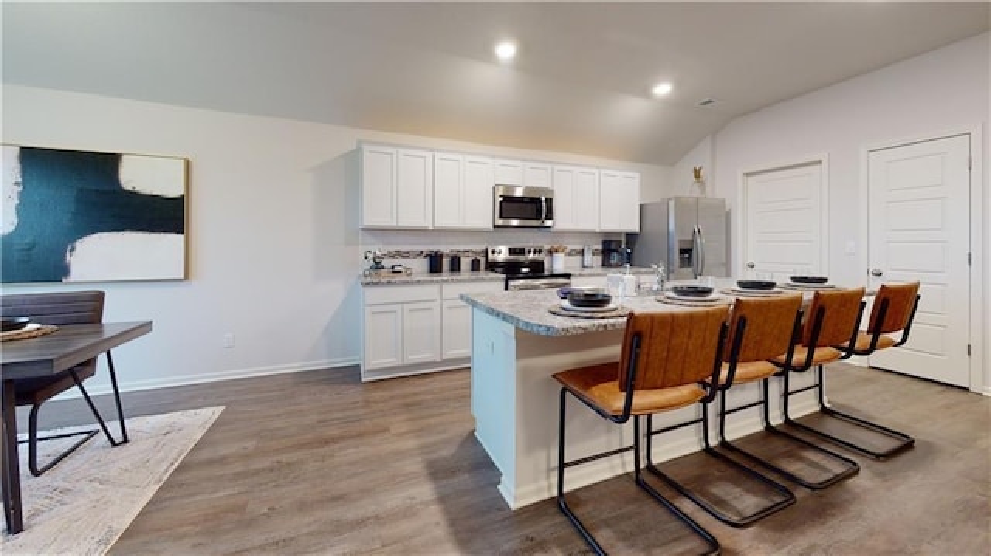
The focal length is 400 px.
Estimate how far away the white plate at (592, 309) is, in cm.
174.0
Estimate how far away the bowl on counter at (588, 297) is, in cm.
177.4
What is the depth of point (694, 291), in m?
2.158
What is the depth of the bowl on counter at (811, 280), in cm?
269.1
